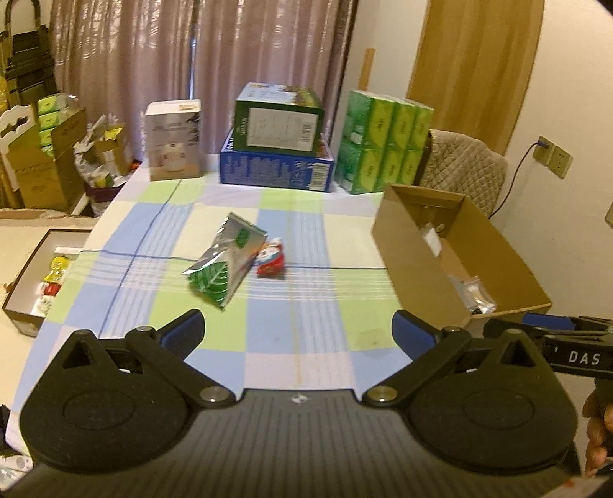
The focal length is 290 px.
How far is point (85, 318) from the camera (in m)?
0.343
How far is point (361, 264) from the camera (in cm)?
54.5
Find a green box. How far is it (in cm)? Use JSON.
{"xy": [275, 118], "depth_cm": 60.1}
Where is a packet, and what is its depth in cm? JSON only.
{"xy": [218, 274], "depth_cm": 43.2}
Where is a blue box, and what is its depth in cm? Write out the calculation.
Pixel: (239, 168)
Edges: (219, 155), (334, 164)
Size in pixels = √((334 − 219)² + (164 − 155)²) = 115 px
Real size ≈ 28.0 cm
Distance = focal length × real size / size in pixels = 290 × 28.0 / 115 = 70.6 cm
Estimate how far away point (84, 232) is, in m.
0.718
